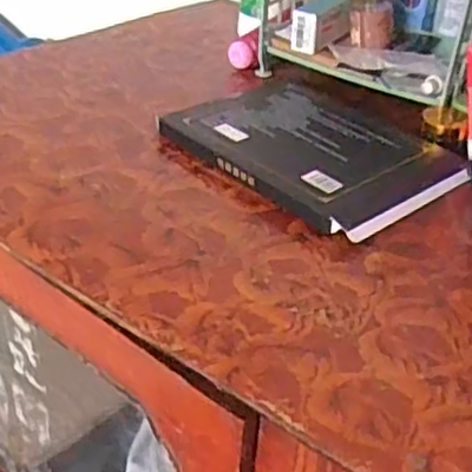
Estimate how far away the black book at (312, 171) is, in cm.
65.7
